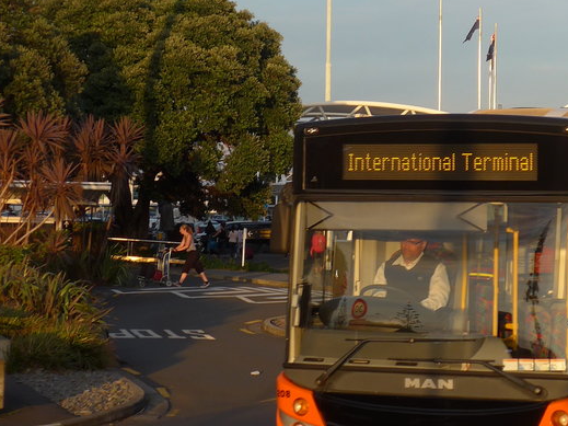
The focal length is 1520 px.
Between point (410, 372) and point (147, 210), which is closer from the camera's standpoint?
point (410, 372)

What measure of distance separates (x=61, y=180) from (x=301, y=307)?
17149 mm

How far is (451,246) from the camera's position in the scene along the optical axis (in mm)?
10308

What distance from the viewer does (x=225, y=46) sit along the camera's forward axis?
161ft

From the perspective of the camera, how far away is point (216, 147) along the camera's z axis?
163 feet

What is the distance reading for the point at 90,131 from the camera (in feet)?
102

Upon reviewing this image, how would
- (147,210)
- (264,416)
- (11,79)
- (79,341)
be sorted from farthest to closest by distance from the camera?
1. (147,210)
2. (11,79)
3. (79,341)
4. (264,416)

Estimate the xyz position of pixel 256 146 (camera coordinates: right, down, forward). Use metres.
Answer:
(-0.88, -2.16, 49.35)

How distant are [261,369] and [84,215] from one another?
16.9 meters

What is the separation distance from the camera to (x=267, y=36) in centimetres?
5109

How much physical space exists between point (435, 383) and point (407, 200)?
1.29 metres

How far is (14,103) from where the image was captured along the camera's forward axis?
4273cm

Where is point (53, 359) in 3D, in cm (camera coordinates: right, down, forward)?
(-303, 192, 2042)

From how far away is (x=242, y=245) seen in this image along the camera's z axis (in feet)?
170

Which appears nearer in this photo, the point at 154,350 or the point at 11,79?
the point at 154,350

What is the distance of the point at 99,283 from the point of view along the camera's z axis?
125 feet

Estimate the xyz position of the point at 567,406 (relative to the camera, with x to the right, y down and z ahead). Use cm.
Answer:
(185, 127, 990)

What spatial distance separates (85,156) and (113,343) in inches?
277

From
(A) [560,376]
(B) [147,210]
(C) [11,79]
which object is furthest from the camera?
(B) [147,210]

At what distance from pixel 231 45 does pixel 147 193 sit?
224 inches

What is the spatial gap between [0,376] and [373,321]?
23.7 feet

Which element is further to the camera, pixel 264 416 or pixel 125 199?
pixel 125 199

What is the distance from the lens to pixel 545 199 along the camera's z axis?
10219 mm
